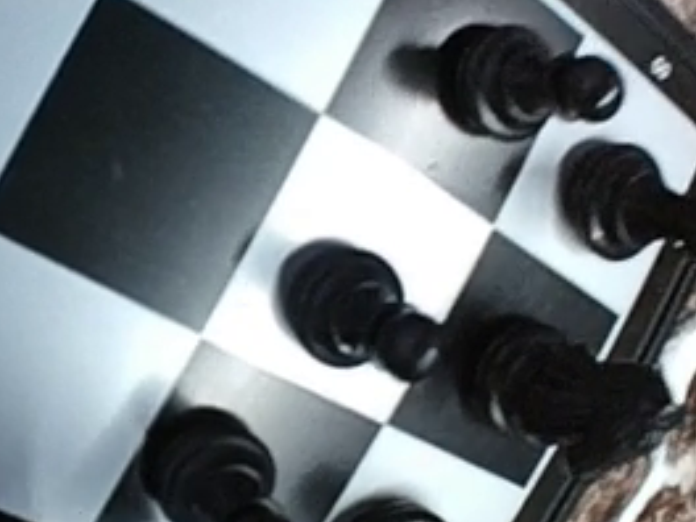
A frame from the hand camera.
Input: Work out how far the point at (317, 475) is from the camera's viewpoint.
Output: 12.4 cm
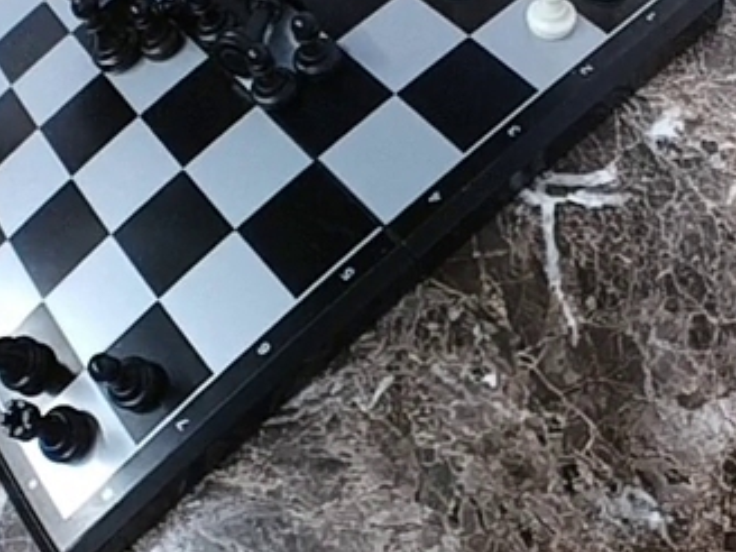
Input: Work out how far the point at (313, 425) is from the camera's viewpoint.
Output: 22.1 cm
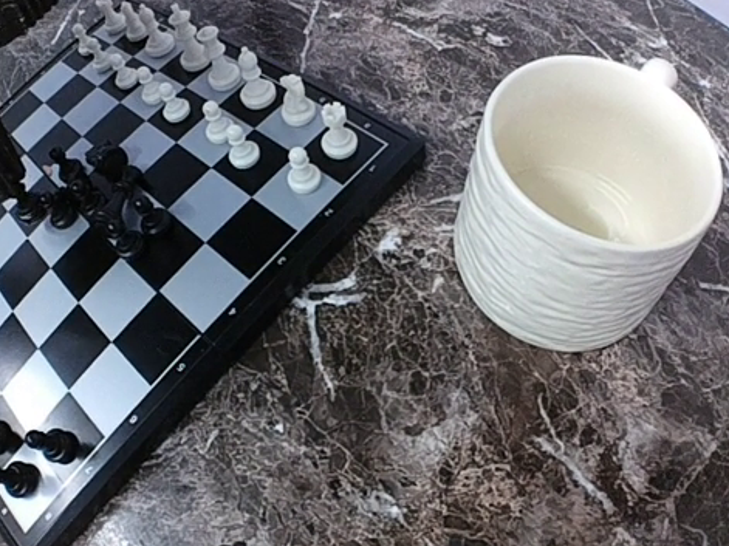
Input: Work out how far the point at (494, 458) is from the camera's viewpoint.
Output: 20.7 cm
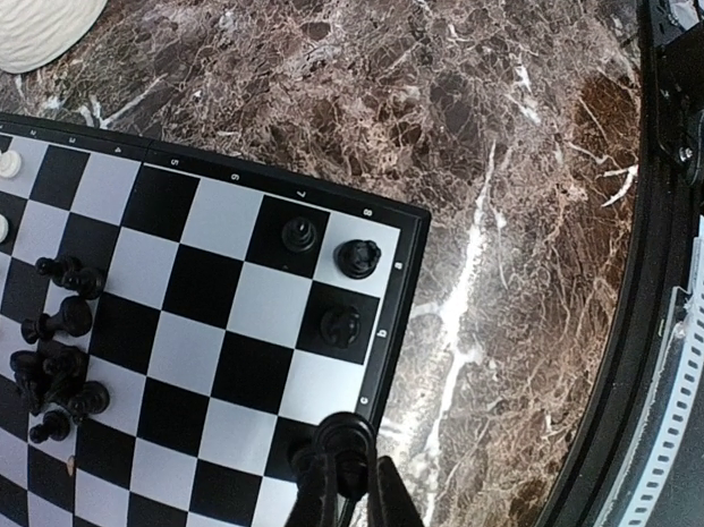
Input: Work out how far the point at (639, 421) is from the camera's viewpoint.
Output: 20.5 cm
